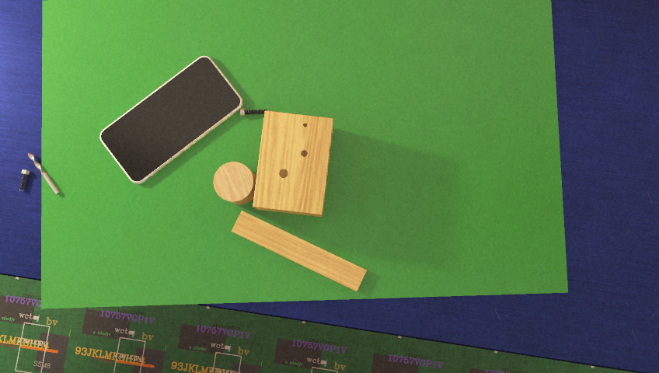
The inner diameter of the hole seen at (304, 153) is 0.007 m.
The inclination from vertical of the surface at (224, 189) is 90 degrees.
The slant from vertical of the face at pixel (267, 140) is 90 degrees.
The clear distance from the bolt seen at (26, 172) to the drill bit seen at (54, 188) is 0.009 m.
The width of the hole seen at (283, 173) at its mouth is 0.010 m.
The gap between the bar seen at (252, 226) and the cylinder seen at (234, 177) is 0.007 m.
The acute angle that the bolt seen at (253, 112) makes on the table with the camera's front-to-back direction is 86 degrees.
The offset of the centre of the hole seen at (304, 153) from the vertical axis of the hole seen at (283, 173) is 0.030 m.
